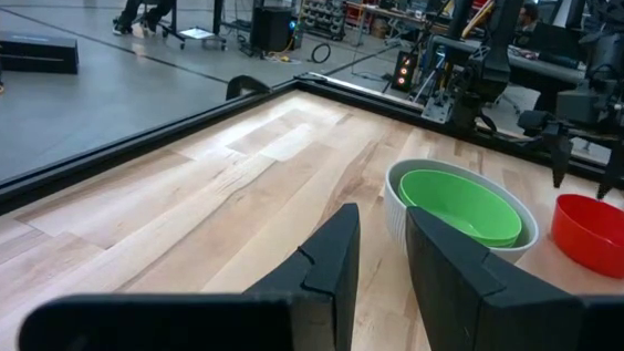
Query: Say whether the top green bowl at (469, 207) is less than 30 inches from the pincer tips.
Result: Yes.
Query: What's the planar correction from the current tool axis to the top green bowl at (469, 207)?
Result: Right by 4.9 inches; down by 5.3 inches.
